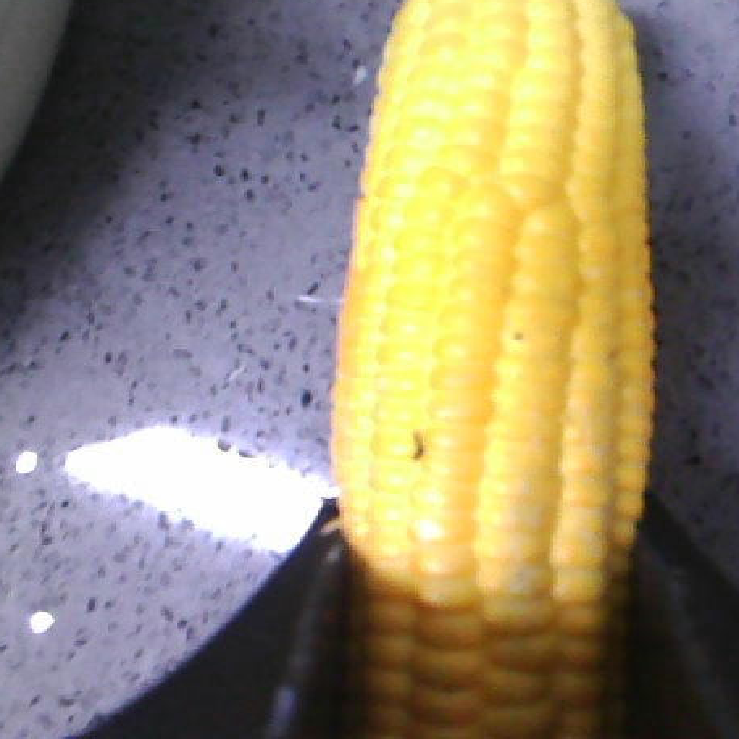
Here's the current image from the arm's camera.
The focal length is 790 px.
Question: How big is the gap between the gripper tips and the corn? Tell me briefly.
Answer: Distance from the fingertips to the corn: 1.2 in.

